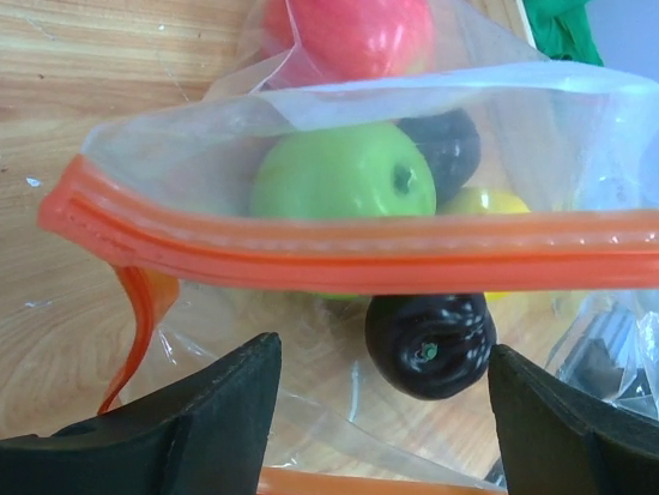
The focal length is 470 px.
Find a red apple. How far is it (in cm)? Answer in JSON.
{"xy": [349, 38], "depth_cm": 19.9}
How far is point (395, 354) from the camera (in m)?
0.222
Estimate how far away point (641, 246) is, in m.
0.085
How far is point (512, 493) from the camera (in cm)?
11.9
